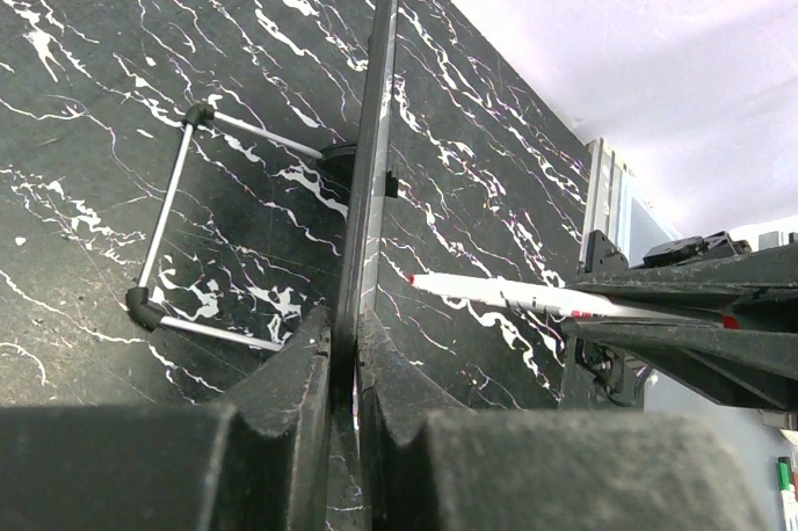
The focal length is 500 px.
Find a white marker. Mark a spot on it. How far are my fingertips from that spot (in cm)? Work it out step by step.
Where the fingertips would meet: pixel (342, 317), depth ≈ 14.9 cm
White marker: pixel (545, 299), depth ≈ 18.5 cm
Ahead = object depth - fingertip depth = 18.5 - 14.9 = 3.6 cm
Right of the fingertips ≈ 7.4 cm
Down from the fingertips ≈ -0.2 cm
Total distance = √(ahead² + right² + down²) = √(3.6² + 7.4² + (-0.2)²) = 8.2 cm
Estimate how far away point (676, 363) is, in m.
0.196
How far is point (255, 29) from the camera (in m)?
0.409
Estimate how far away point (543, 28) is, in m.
0.639
